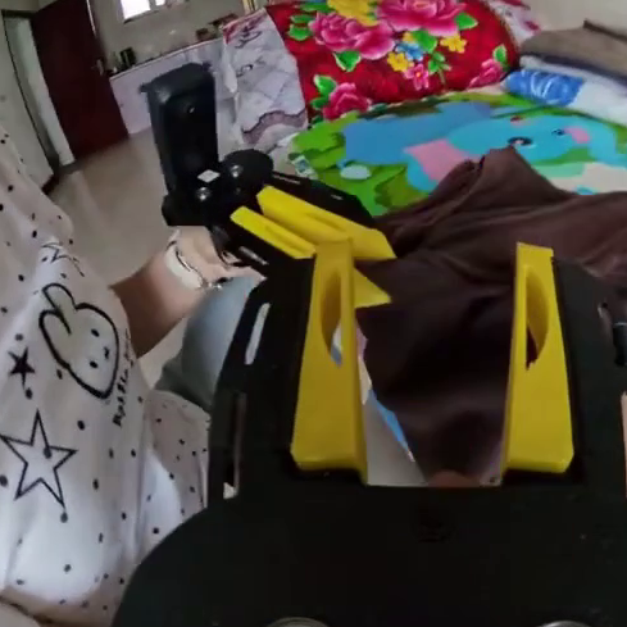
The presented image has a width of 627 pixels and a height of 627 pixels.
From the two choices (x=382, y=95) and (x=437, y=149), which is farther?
(x=382, y=95)

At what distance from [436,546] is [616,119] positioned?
3.057ft

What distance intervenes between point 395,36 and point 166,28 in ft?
15.049

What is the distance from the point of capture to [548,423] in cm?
5.8

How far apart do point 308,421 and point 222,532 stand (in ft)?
0.091

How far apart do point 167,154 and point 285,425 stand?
213 mm

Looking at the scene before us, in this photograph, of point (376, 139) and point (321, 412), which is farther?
point (376, 139)

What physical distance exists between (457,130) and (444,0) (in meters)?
0.672

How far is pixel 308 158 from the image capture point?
2.384 ft

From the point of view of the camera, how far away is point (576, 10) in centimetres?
67.6

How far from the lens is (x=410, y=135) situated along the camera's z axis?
27.24 inches

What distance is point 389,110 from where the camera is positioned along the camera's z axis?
32.59 inches

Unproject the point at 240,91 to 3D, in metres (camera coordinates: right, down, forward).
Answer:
(-0.227, -0.560, 0.847)

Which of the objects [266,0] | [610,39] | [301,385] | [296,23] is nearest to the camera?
[301,385]

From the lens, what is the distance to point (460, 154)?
58.4 cm

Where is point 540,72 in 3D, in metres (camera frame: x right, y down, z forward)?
(0.566, -0.633, 0.668)

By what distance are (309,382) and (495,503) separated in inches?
1.75

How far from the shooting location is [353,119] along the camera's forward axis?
82.2cm

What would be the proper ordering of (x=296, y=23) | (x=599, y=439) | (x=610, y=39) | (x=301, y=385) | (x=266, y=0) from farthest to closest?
(x=266, y=0), (x=296, y=23), (x=610, y=39), (x=301, y=385), (x=599, y=439)

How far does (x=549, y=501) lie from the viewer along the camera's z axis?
4.5 cm

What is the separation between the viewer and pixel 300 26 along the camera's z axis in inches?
34.81

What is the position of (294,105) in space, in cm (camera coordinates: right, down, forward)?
(-7.3, -50.2, 81.0)

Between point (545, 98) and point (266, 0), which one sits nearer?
point (545, 98)
